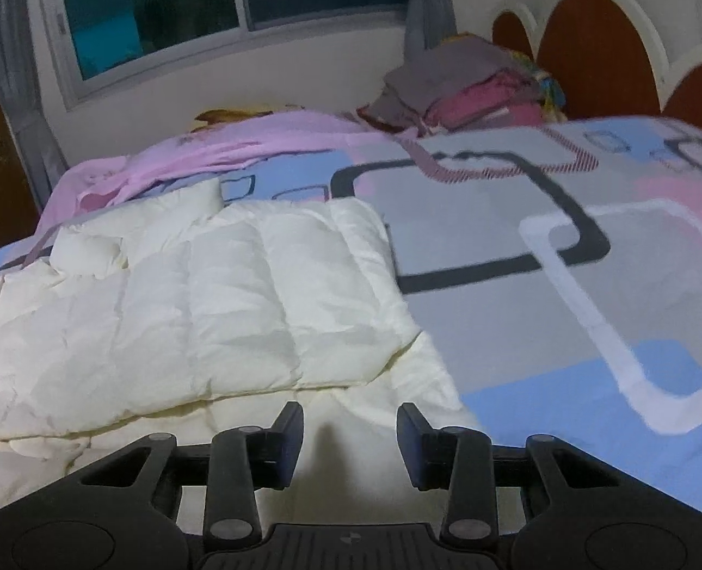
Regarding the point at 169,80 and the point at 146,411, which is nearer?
the point at 146,411

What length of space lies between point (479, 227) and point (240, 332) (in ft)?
0.77

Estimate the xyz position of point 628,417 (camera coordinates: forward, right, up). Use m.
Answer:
(0.186, 0.162, -0.074)

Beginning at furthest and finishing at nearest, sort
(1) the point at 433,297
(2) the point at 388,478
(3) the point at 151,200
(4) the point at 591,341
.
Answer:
(3) the point at 151,200 → (1) the point at 433,297 → (4) the point at 591,341 → (2) the point at 388,478

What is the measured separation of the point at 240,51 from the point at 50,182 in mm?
1035

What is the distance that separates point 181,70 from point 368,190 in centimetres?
153.5

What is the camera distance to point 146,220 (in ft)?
1.27

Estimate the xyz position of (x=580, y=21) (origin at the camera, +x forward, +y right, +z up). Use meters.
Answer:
(1.007, 0.779, 0.925)

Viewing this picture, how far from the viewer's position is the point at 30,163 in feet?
4.38

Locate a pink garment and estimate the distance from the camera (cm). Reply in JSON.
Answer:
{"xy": [199, 156], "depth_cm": 66.7}

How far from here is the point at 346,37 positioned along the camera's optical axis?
1564 millimetres

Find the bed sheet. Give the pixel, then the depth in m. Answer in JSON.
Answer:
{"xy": [596, 265], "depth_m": 0.296}

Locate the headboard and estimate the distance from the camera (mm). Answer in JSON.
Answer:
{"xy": [602, 53], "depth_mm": 979}

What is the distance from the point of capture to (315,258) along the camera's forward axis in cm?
30.0

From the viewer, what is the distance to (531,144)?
0.51 m

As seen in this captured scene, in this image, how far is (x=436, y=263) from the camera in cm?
32.5

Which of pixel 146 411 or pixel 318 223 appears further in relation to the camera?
pixel 318 223

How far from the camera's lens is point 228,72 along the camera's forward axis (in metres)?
1.54

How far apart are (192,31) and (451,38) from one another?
3.671ft

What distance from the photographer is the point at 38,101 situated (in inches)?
50.46

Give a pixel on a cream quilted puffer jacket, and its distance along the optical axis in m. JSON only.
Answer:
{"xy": [188, 309], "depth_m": 0.276}
